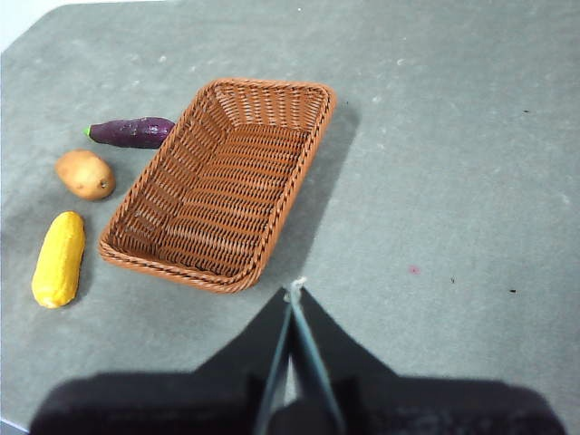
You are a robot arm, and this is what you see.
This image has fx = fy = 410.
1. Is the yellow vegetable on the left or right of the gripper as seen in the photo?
left
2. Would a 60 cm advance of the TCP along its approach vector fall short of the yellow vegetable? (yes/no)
no
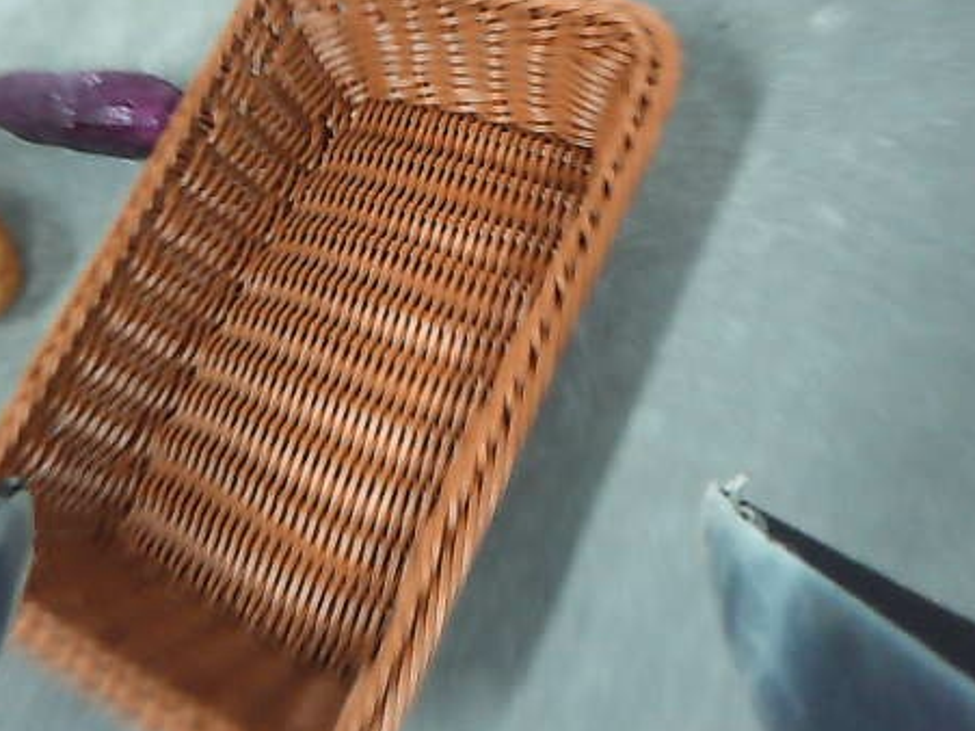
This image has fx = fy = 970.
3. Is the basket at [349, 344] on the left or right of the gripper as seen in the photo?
left
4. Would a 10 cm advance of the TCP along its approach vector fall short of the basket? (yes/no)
yes
